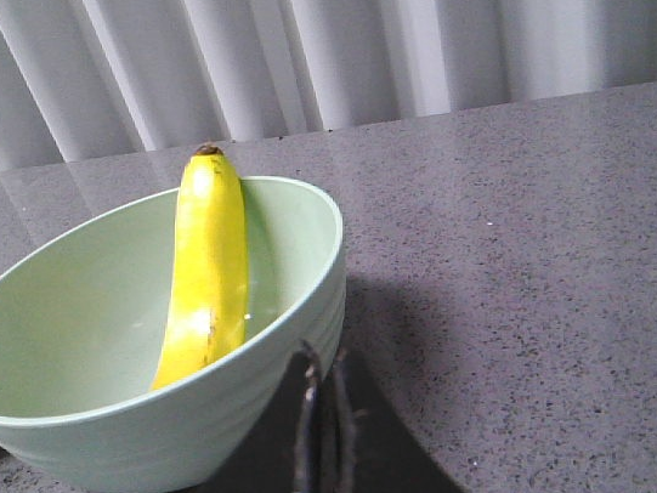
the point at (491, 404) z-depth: 29.5 cm.
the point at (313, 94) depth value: 71.3 cm.
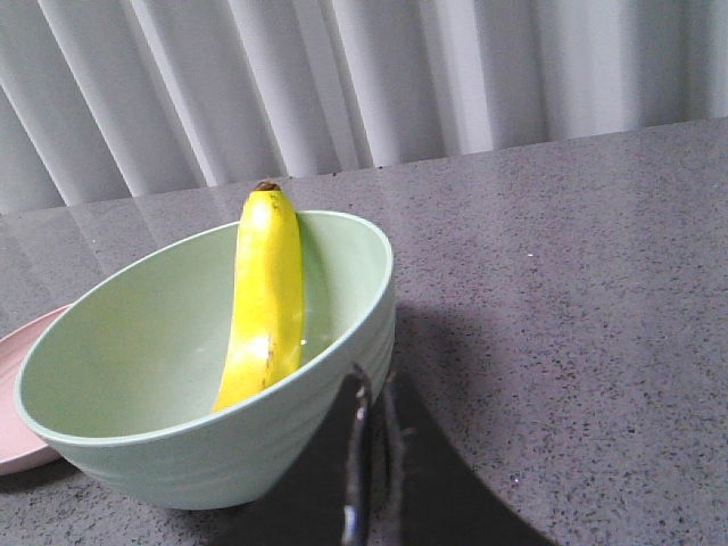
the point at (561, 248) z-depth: 43.6 cm.
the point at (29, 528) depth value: 31.8 cm.
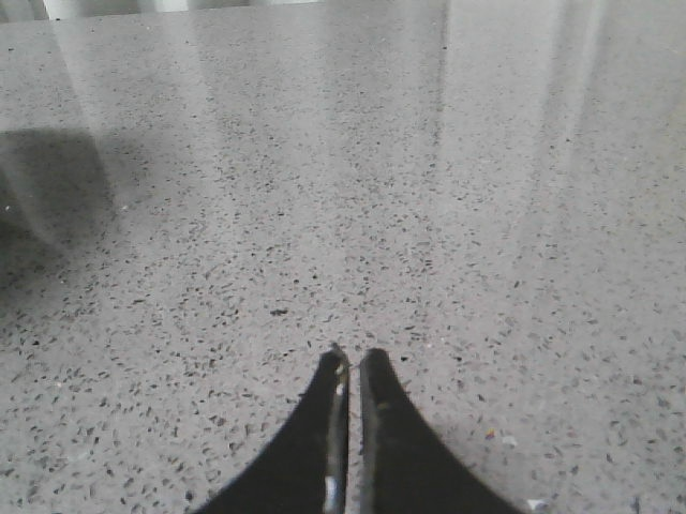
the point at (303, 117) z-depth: 33.7 cm.
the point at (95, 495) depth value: 14.1 cm.
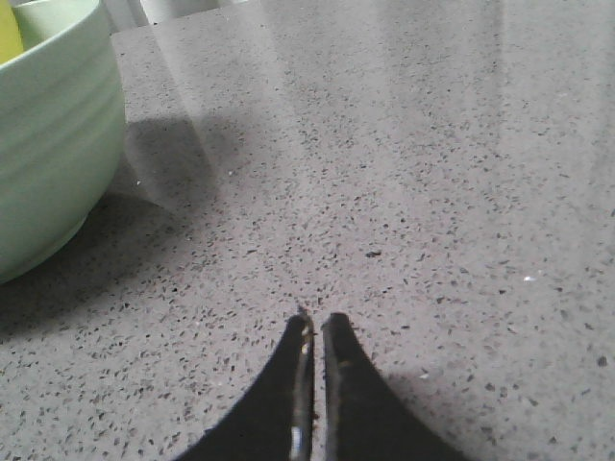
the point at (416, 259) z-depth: 18.2 cm.
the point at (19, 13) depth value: 28.1 cm.
